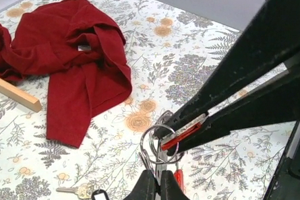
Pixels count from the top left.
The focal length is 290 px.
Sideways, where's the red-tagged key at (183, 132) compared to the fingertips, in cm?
1.1 centimeters right.
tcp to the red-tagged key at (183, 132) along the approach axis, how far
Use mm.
5 millimeters.
